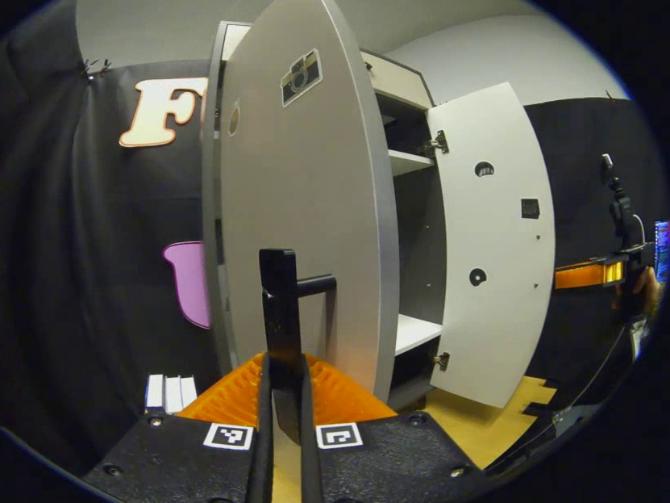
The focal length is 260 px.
**What depth would a depth sensor at the camera report for the spot at pixel x=194, y=153?**
622 mm

**What distance is there between the spot at pixel x=505, y=257 and the spot at pixel x=194, y=153?**
842 mm

**Is the spot at pixel x=332, y=377 at a shallower depth than the spot at pixel x=467, y=236?**
yes

**Is the spot at pixel x=156, y=364 less than 1000 mm away from where the picture was taken?**
yes

